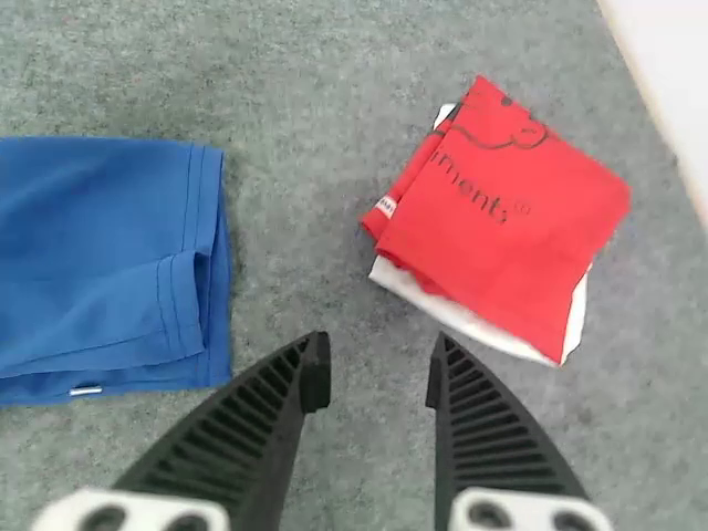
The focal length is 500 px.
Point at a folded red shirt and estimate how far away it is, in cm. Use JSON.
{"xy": [502, 216], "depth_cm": 35.6}
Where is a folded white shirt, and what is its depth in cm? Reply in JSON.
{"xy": [470, 319], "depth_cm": 34.3}
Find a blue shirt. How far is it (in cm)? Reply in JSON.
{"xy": [100, 256], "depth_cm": 27.5}
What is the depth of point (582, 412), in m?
0.353
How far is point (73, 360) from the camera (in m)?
0.263
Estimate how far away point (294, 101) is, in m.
0.372
